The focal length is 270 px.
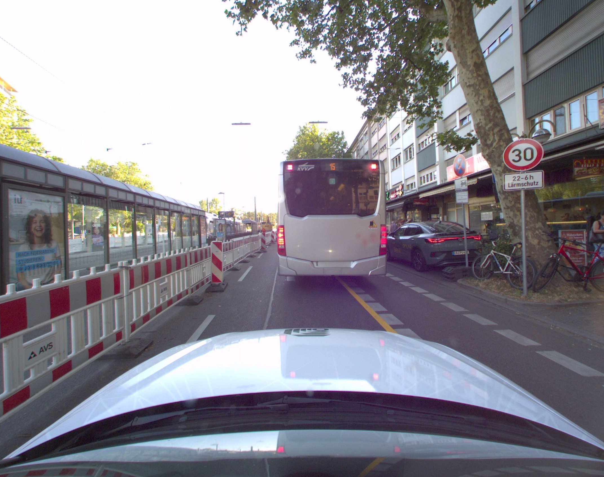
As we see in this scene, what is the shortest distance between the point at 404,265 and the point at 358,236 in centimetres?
479

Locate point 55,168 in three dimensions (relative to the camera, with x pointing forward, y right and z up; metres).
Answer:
(5.62, -5.11, 1.44)

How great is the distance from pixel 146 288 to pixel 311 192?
3706 millimetres

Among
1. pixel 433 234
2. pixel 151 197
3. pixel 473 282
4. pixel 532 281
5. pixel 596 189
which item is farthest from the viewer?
pixel 596 189

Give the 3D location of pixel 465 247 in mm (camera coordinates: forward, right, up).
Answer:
(7417, 4435, -237)

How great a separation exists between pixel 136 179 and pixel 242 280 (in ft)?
202

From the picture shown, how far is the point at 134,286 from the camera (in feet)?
11.9

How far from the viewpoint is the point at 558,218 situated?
16432 mm

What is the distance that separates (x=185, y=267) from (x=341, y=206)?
11.6 feet

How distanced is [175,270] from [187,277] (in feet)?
2.03

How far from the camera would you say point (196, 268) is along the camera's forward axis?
6.36 m

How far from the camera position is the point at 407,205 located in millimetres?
25277

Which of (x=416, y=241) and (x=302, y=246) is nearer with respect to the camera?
(x=302, y=246)

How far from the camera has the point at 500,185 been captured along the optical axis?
17.4 ft

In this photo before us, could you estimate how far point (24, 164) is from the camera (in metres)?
4.79

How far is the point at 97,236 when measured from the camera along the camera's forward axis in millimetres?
2988

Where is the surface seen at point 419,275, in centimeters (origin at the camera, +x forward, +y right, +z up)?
(844, 359, -111)

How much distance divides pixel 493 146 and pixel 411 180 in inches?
792

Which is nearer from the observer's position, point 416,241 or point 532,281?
point 532,281

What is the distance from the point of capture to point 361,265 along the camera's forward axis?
6225mm

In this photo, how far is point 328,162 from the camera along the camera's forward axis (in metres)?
6.24

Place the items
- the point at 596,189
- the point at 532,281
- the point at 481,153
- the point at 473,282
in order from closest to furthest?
the point at 532,281
the point at 481,153
the point at 473,282
the point at 596,189

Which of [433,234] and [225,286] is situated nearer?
[225,286]
